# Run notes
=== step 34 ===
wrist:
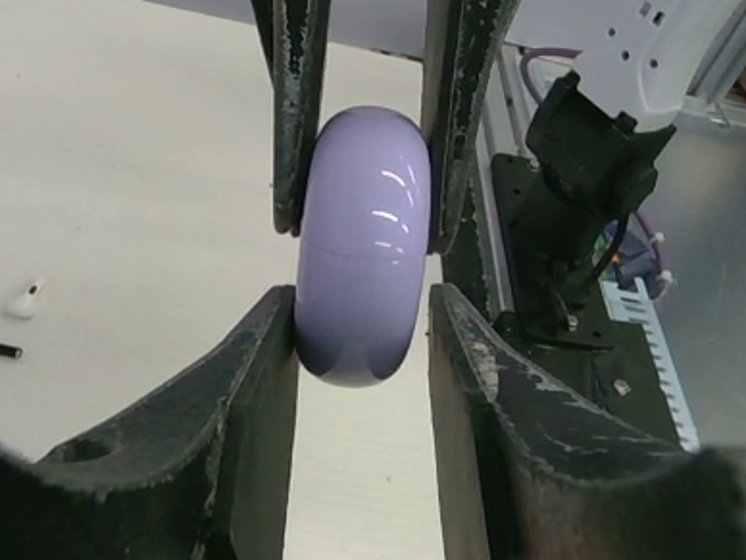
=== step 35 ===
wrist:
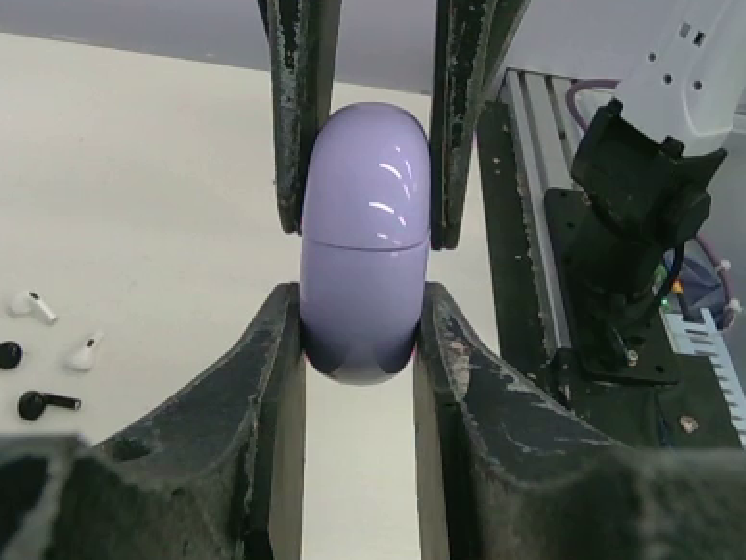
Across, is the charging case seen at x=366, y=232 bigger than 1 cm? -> Yes.
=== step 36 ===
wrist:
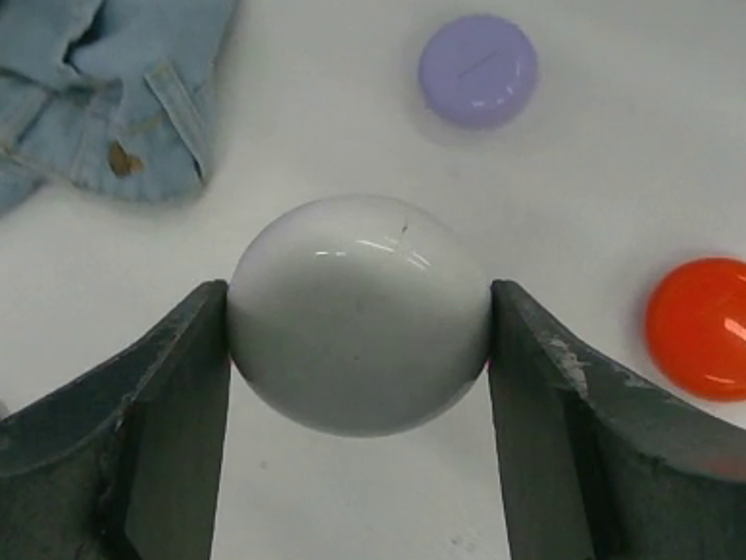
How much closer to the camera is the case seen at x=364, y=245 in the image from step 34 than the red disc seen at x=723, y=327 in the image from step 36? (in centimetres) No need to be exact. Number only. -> 14
